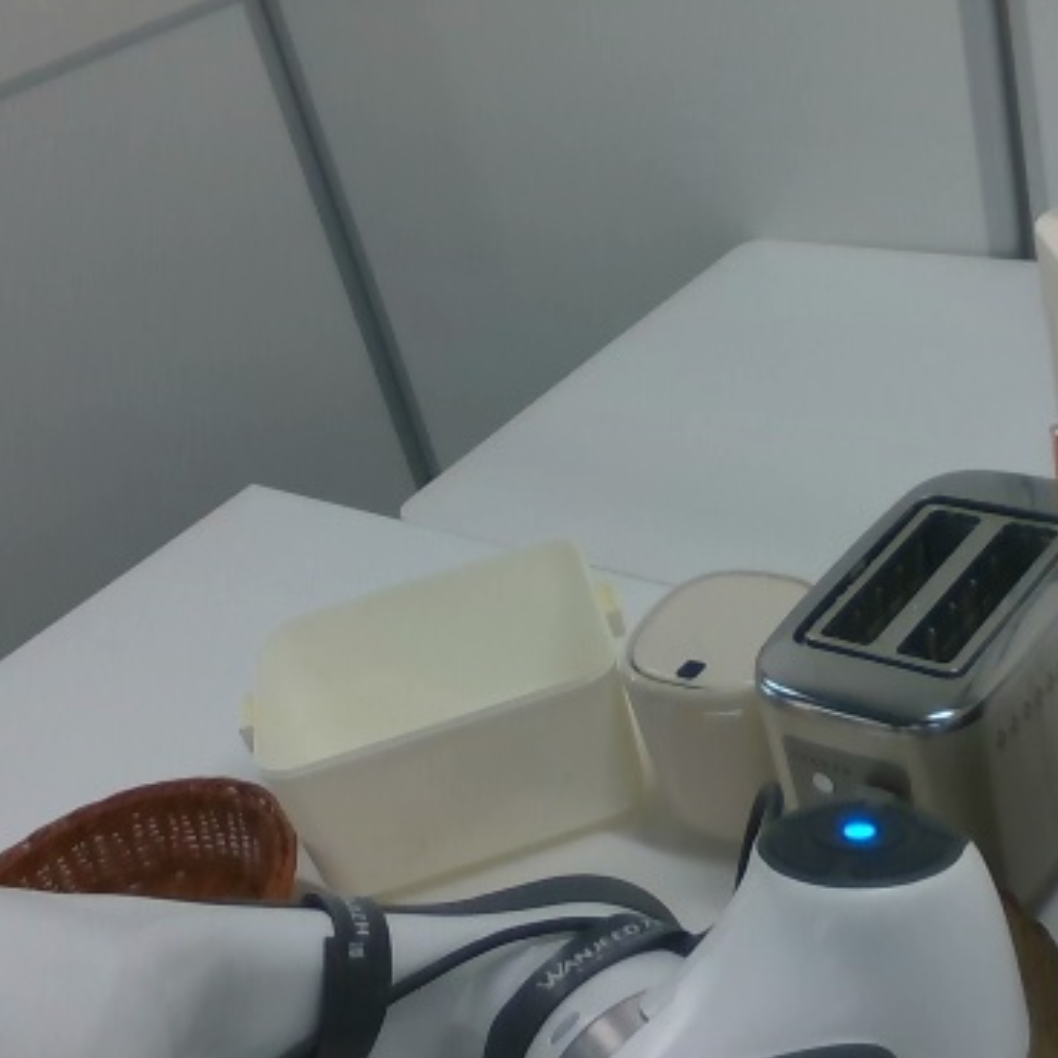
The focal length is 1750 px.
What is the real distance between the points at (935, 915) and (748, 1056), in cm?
7.4
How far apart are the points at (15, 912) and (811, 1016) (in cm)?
23.7
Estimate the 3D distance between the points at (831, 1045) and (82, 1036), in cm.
22.7
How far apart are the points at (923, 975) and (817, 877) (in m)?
0.05
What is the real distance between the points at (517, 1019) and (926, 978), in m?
0.14
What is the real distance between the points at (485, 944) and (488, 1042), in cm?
3.4
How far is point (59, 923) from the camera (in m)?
0.46
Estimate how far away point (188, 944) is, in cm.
51.9
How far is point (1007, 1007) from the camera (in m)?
0.58
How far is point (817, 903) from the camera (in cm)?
55.1
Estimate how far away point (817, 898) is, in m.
0.55
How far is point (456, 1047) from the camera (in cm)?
61.5
